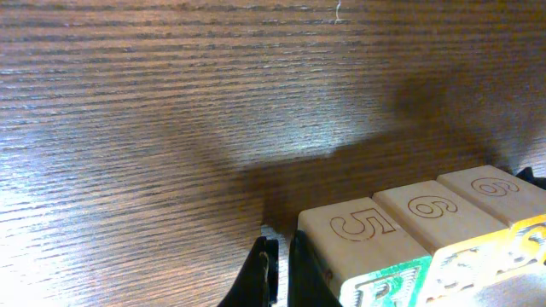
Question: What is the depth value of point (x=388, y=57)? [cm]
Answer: 8.5 centimeters.

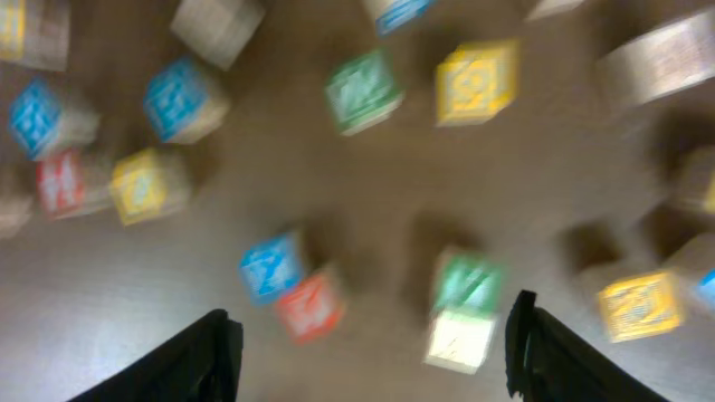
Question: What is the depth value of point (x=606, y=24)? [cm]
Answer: 20.8 centimeters.

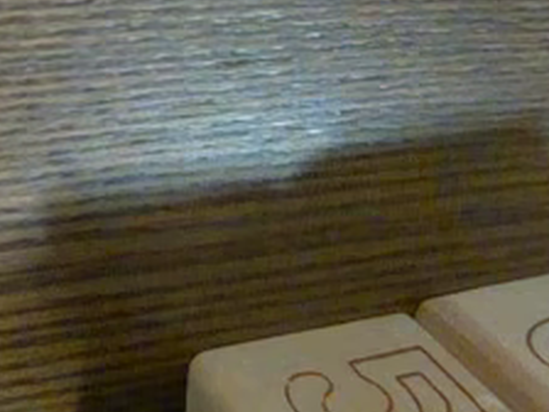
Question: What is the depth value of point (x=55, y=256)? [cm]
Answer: 8.1 centimeters.

